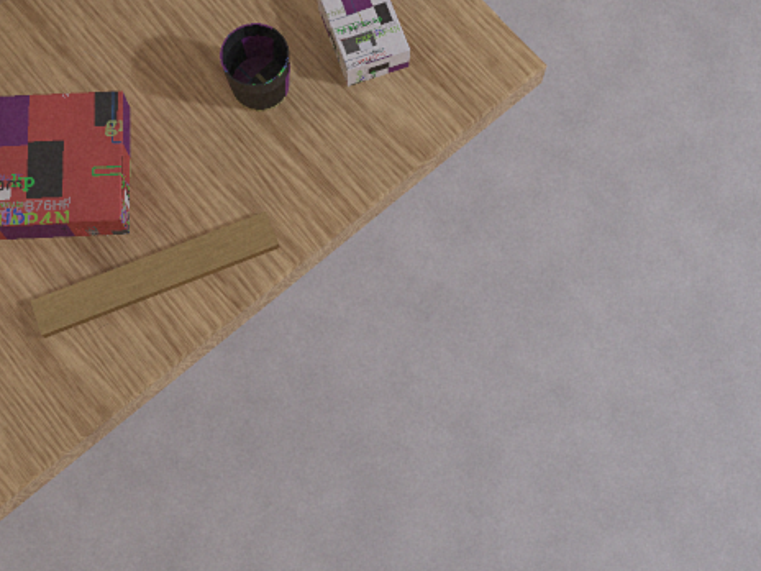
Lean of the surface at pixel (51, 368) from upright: 90°
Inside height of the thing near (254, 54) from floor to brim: 39 mm
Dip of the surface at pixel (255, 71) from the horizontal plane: 0°
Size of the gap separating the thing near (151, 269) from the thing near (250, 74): 69 mm
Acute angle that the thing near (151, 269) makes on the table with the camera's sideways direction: 22°
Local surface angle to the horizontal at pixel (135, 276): 0°
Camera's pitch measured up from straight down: 15°
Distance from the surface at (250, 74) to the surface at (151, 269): 141 mm
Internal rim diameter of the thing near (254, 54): 40 mm
